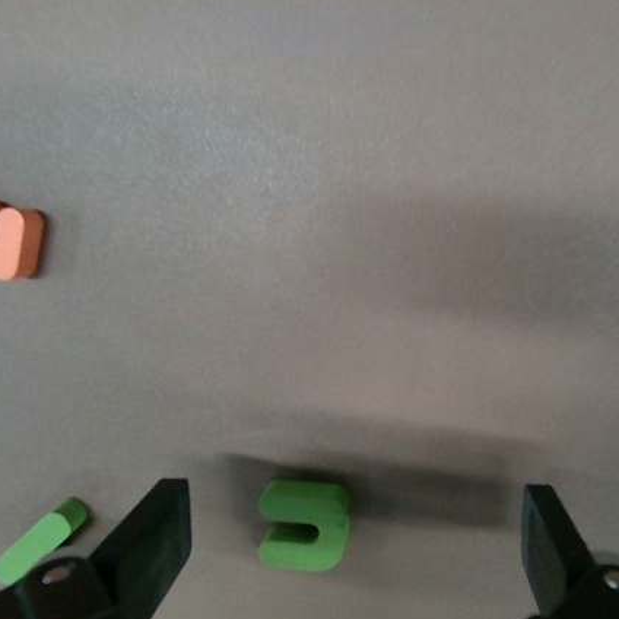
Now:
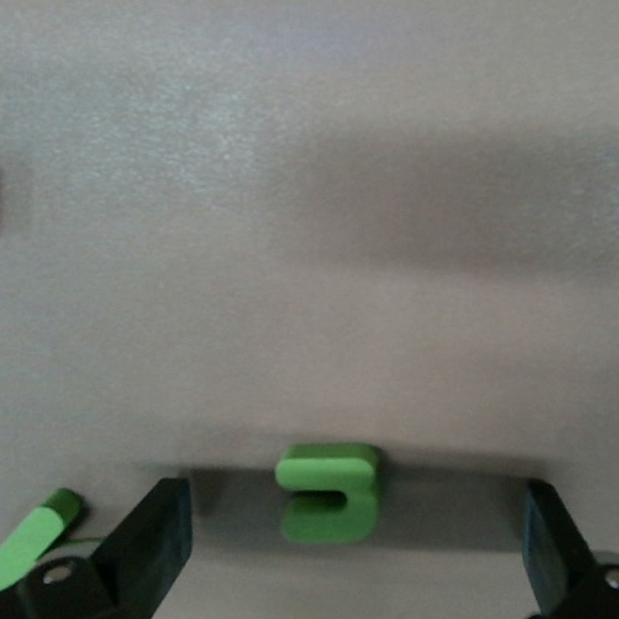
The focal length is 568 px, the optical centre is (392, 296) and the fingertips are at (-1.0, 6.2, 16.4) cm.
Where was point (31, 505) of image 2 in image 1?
[44, 511]
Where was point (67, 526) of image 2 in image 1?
[74, 531]
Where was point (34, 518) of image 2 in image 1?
[45, 522]
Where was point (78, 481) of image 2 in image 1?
[87, 492]
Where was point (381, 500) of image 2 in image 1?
[351, 536]
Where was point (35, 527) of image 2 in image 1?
[45, 530]
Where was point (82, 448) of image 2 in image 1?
[95, 464]
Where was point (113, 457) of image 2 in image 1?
[121, 473]
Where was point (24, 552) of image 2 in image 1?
[33, 551]
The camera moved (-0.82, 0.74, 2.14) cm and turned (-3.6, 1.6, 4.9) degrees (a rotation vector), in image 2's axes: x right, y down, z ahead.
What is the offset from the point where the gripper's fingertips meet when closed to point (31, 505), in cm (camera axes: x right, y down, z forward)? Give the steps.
Match in image 1: (44, 511)
Lens distortion: small
With the camera's turn undone = (44, 511) rotated by (3.6, -1.6, -4.9) degrees = (48, 504)
Disparity in x = 48 - 31 = 17 px
Pixels from centre = 48 - 392 = -344 px
Depth = (focal length · move right - pixels from centre · move ahead) / disparity = (568 · (-0.82) - (-344) · 2.14) / 17 = (-465.76 - (-736.16)) / 17 = 270.4 / 17 = 15.9 cm
Right of the camera ≈ -10.3 cm
Down from the camera ≈ 5.9 cm
Offset = (right, down, depth) - fingertips = (-10.3, 5.9, 15.9) - (-1.0, 6.2, 16.4) = (-9.3, -0.3, -0.5) cm
Would closing now pinch that exact spot? no
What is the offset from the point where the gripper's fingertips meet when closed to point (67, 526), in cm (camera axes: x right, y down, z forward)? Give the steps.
Match in image 1: (74, 531)
Lens distortion: small
With the camera's turn undone = (74, 531) rotated by (3.6, -1.6, -4.9) degrees = (81, 520)
Disparity in x = 81 - 67 = 14 px
Pixels from centre = 81 - 392 = -311 px
Depth = (focal length · move right - pixels from centre · move ahead) / disparity = (568 · (-0.82) - (-311) · 2.14) / 14 = (-465.76 - (-665.54)) / 14 = 199.78 / 14 = 14.3 cm
Right of the camera ≈ -8.3 cm
Down from the camera ≈ 5.9 cm
Offset = (right, down, depth) - fingertips = (-8.3, 5.9, 14.3) - (-1.0, 6.2, 16.4) = (-7.3, -0.3, -2.1) cm
Would closing now pinch that exact spot? no
